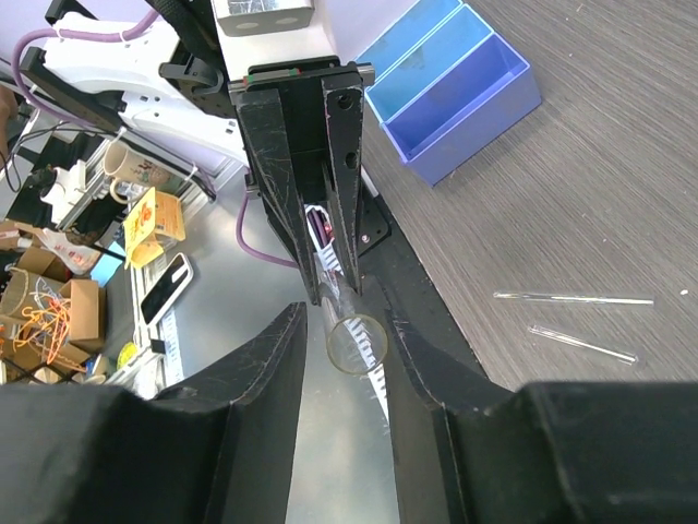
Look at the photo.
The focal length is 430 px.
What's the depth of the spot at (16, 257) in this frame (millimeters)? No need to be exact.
Roughly 3054 mm from the viewpoint.

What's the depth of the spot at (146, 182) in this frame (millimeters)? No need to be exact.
Roughly 915 mm from the viewpoint.

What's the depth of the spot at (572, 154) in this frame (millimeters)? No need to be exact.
Roughly 466 mm from the viewpoint.

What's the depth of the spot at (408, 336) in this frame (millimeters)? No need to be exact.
Roughly 109 mm from the viewpoint.

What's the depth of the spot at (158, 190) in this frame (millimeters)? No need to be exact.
Roughly 944 mm from the viewpoint.

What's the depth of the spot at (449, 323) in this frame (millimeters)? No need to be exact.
Roughly 489 mm from the viewpoint.

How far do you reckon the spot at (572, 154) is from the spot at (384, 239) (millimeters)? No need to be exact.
Around 245 mm, point to point.

